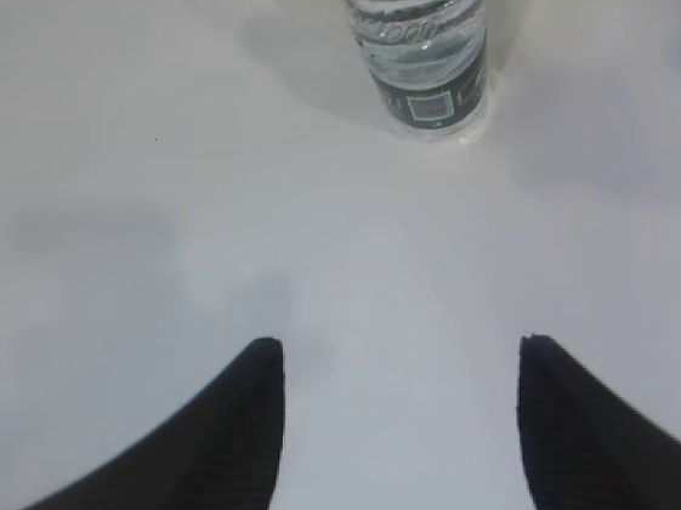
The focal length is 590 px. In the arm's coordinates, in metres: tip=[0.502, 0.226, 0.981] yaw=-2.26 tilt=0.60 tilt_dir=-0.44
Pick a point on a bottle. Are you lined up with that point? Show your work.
Bottle: at (419, 43)
Going straight down, the gripper lands at: (457, 359)
Error right in the image ≈ -0.007 m
Error up in the image ≈ 0.126 m
Image right, in the arm's axes = (cos(yaw), sin(yaw)) = (cos(-2.26), sin(-2.26)) = (-0.636, -0.772)
Image up, in the arm's axes = (-sin(yaw), cos(yaw)) = (0.772, -0.636)
Move = error right * image right + error up * image up = -0.007 * (-0.636, -0.772) + 0.126 * (0.772, -0.636) = (0.102, -0.075) m
Goal = tip + move = (0.502, 0.226) + (0.102, -0.075) = (0.604, 0.151) m
Distance to move = sqrt(0.102^2 + (-0.075)^2) = 0.127 m
Lined up (within 0.02 m)? 0.127 >= 0.02, so no
